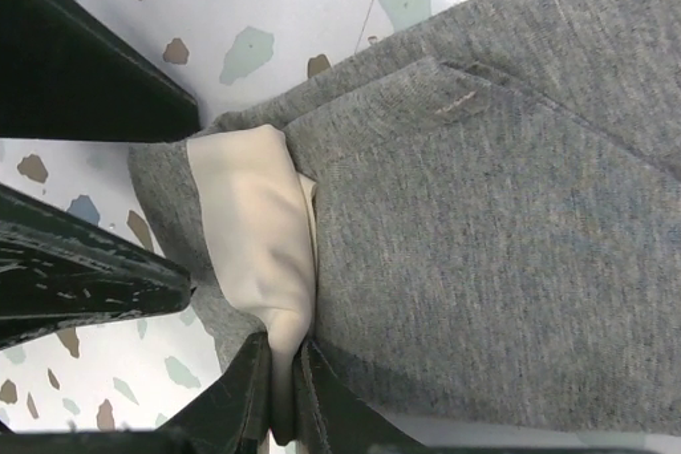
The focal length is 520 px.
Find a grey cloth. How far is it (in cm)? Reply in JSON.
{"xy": [503, 155], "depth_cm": 10.7}
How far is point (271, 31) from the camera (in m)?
0.14
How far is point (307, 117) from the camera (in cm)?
12.8
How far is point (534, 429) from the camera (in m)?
0.12
